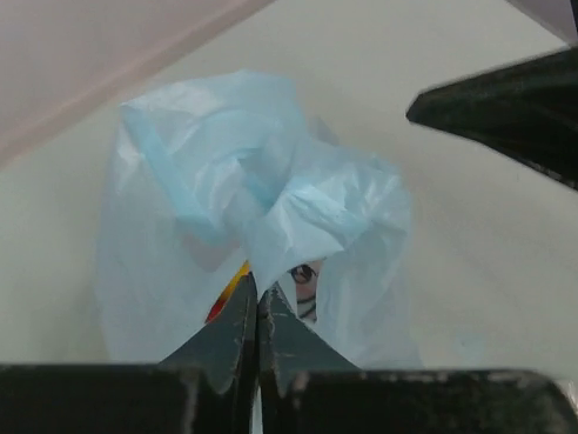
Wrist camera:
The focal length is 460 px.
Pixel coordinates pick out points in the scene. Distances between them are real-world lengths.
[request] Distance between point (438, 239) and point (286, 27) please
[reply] Roughly 14 in in a straight line.
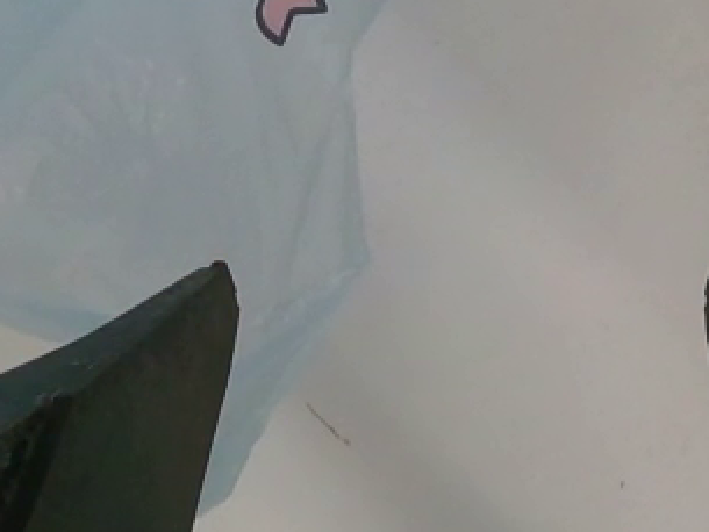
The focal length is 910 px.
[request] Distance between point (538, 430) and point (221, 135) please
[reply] Roughly 8 in in a straight line.
